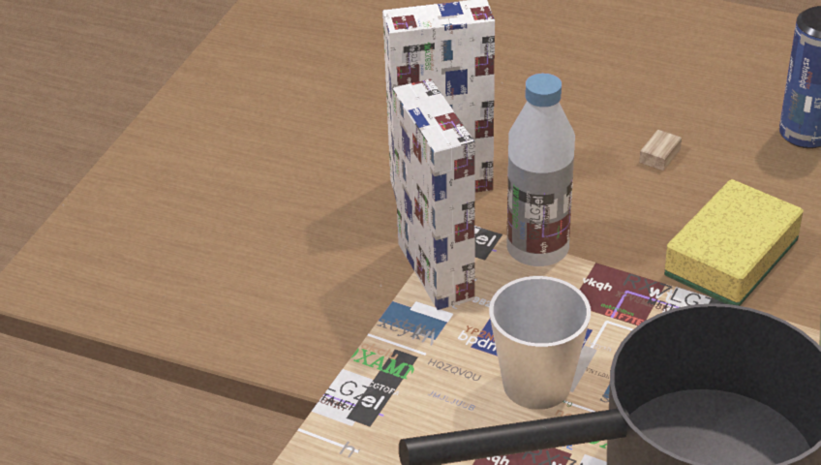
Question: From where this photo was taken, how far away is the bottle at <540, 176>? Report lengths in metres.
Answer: It's roughly 1.32 metres from the lens.

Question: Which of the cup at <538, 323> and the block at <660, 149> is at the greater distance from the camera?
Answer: The block is further away.

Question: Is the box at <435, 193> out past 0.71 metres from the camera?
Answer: yes

